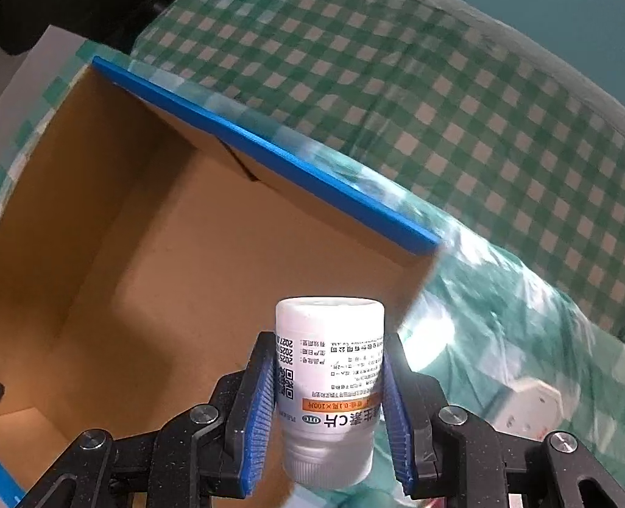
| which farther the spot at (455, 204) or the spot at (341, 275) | the spot at (455, 204) |
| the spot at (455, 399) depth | 9.3 inches |
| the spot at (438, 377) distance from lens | 9.5 inches |
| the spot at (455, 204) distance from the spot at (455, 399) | 16.3 inches |
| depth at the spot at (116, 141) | 9.3 inches |
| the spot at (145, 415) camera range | 10.3 inches |
